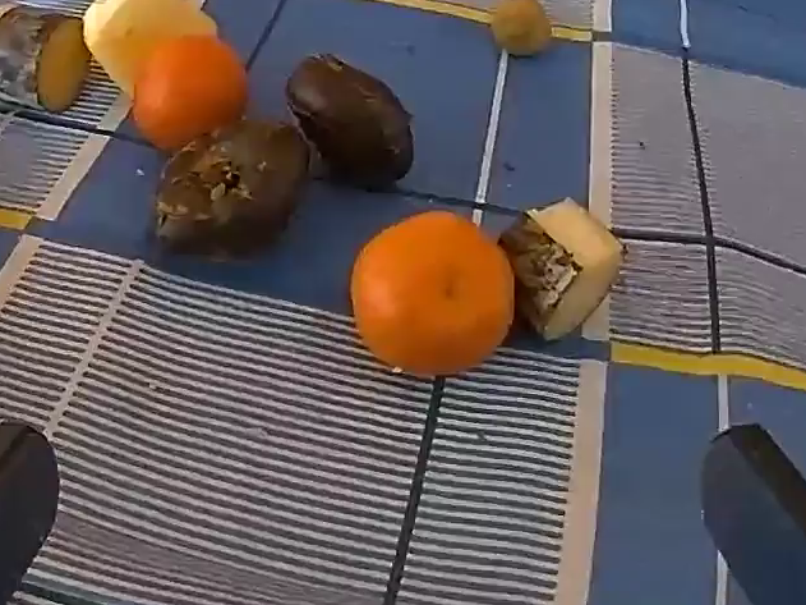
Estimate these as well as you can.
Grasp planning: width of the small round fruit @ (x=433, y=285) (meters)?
0.040 meters
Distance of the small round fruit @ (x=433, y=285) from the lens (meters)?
0.188 meters
